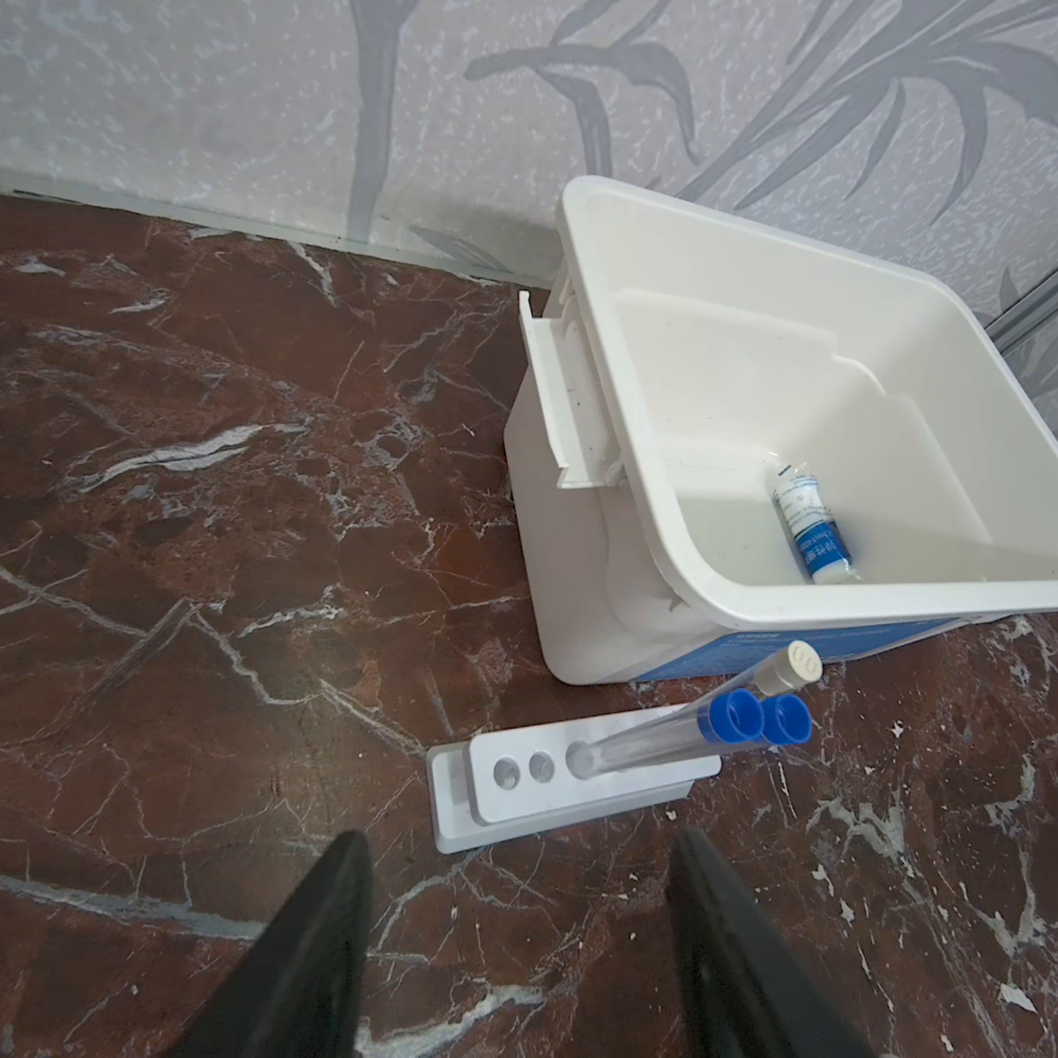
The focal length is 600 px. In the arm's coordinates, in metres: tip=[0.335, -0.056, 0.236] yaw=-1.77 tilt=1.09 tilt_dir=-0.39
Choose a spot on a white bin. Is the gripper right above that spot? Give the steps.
White bin: pixel (567, 587)
Spot straight below the gripper: (345, 924)
Gap right in the picture ≈ 0.086 m
Gap up in the picture ≈ 0.142 m
Picture right, in the arm's axes = (cos(yaw), sin(yaw)) = (cos(-1.77), sin(-1.77)) = (-0.198, -0.980)
Picture up, in the arm's axes = (-sin(yaw), cos(yaw)) = (0.980, -0.198)
Move = gap right * picture right + gap up * picture up = 0.086 * (-0.198, -0.980) + 0.142 * (0.980, -0.198) = (0.122, -0.112) m
Goal = tip + move = (0.335, -0.056) + (0.122, -0.112) = (0.457, -0.168) m
Distance to move = sqrt(0.122^2 + (-0.112)^2) = 0.166 m
Lined up (within 0.02 m)? 0.166 >= 0.02, so no
